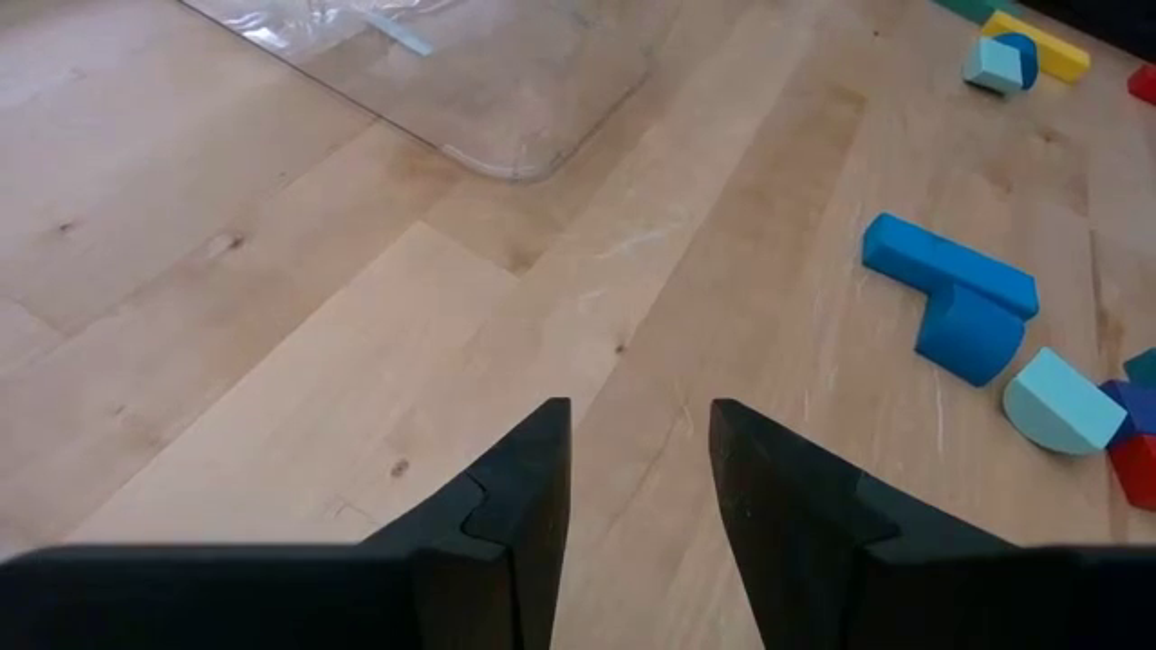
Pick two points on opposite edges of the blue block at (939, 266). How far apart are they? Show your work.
Physical size ≈ 7.8 cm
Opposite edges: (866, 235), (1037, 309)
Size in the image = sqrt((1037 - 866)^2 + (309 - 235)^2) = 186 px
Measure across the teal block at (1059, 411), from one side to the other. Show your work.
Physical size ≈ 3.1 cm
Opposite edges: (1035, 442), (1085, 380)
Size in the image = sqrt((1085 - 1035)^2 + (442 - 380)^2) = 80 px
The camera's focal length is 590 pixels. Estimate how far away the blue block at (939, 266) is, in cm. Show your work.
Depth = focal length * physical size / size in the image = 590 * 7.8 / 186 = 24.7 cm
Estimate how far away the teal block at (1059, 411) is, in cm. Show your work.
Depth = focal length * physical size / size in the image = 590 * 3.1 / 80 = 22.9 cm
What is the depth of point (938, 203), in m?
0.306
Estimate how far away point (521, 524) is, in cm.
6.6
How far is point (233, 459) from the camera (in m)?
0.162
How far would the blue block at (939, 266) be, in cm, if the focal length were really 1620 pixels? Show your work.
Depth = focal length * physical size / size in the image = 1620 * 7.8 / 186 = 67.9 cm
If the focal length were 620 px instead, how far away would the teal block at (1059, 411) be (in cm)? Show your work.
Depth = focal length * physical size / size in the image = 620 * 3.1 / 80 = 24.0 cm
